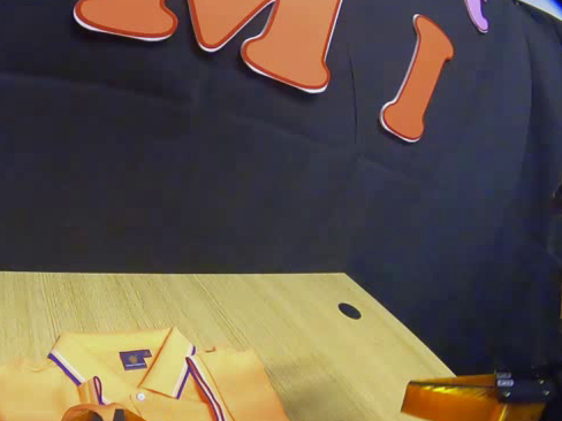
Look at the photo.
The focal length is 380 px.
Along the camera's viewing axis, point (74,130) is 15.1in out.
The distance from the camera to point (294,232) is 28.1in.
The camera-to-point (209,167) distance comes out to 20.6in.
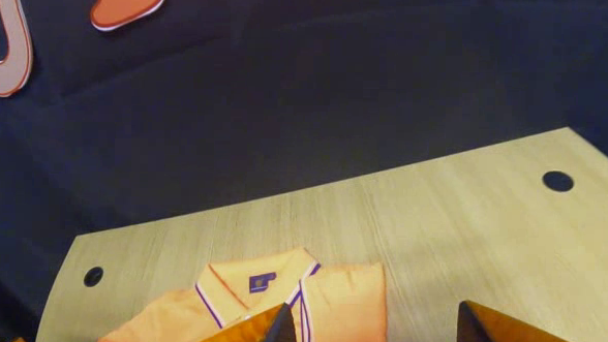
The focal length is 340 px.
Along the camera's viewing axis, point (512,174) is 17.9in out.
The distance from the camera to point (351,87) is 17.0in.
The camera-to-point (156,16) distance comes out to 13.6in.
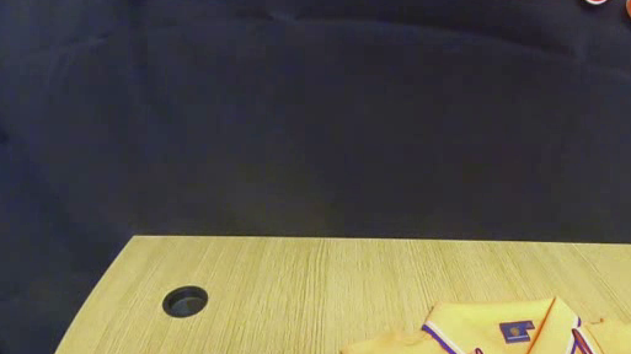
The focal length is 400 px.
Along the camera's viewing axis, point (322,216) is 21.0in out.
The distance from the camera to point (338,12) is 15.8in.
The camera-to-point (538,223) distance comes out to 19.6in.
